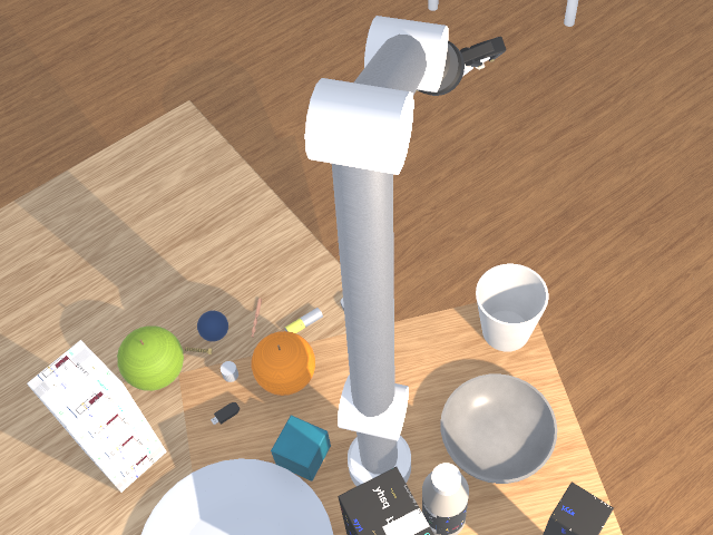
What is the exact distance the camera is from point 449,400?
1070 mm

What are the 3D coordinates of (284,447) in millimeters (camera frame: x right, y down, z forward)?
(-82, 205, 1040)

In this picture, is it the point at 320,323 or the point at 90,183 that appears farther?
the point at 90,183

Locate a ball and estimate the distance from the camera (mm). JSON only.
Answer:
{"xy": [213, 326], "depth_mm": 1145}

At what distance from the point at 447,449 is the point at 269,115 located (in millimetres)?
1521

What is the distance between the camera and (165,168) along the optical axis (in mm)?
1334

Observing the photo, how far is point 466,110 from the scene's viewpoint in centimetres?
236.0

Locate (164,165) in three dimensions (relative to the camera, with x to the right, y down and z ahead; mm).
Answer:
(-282, -150, 1338)

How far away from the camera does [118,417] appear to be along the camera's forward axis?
968mm

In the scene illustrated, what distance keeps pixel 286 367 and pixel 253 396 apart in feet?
0.273

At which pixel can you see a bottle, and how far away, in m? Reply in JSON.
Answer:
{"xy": [445, 499], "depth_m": 0.933}

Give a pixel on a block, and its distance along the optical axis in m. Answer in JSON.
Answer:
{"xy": [301, 447], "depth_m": 1.039}

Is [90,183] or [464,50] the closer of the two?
[464,50]

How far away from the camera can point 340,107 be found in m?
0.587

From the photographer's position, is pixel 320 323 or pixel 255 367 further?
pixel 320 323

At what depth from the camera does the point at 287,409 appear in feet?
3.666

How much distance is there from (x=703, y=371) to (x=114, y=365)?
1298 mm

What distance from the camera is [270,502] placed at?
3.443 feet

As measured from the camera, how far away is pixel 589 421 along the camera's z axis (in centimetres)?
188.5

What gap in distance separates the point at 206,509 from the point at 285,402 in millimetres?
159

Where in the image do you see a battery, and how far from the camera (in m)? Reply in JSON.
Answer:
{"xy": [304, 321], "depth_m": 1.167}
